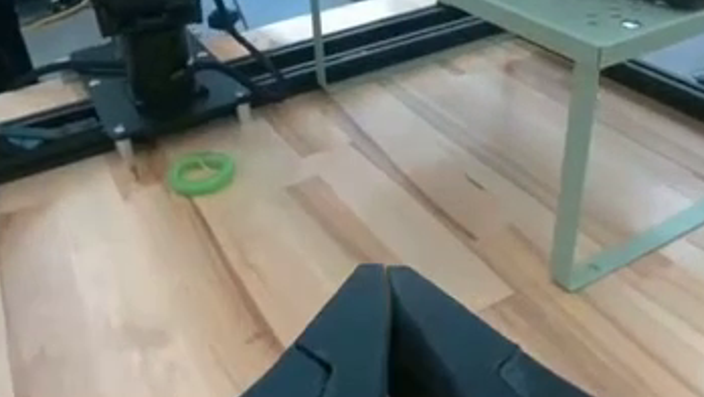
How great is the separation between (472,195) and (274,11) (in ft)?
8.165

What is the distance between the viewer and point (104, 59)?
618 mm

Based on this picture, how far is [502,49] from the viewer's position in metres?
0.675

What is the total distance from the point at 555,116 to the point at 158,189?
0.330m

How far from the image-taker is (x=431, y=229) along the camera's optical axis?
0.443 meters

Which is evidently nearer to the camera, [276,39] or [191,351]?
[191,351]

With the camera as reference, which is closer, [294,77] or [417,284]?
[417,284]

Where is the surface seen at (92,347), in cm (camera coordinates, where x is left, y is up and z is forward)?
(14.9, -8.5, 37.3)

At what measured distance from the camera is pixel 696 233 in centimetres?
42.5

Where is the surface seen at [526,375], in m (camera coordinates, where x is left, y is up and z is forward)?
(-0.018, -0.018, 0.069)

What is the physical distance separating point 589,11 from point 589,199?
0.524ft

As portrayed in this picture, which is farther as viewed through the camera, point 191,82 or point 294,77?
point 294,77

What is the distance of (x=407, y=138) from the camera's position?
0.539 metres

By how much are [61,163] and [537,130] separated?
0.393 m

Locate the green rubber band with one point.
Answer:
[203, 175]

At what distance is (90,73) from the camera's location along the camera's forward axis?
61.9 centimetres

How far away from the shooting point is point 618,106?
56.2 cm

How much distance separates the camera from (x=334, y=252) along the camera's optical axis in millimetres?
429
